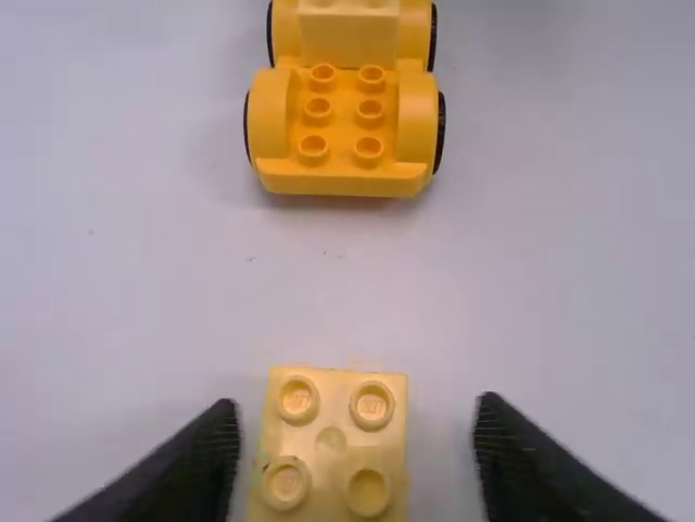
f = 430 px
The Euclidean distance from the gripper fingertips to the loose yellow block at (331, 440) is 0.9 cm.
